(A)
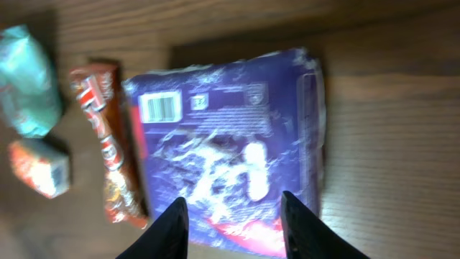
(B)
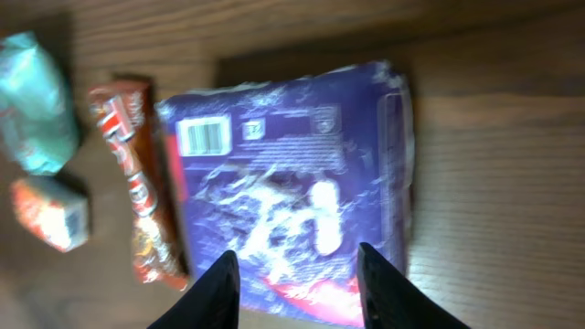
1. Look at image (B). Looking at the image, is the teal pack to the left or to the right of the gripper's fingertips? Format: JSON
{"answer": "left"}
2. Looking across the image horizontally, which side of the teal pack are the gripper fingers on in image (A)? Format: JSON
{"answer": "right"}
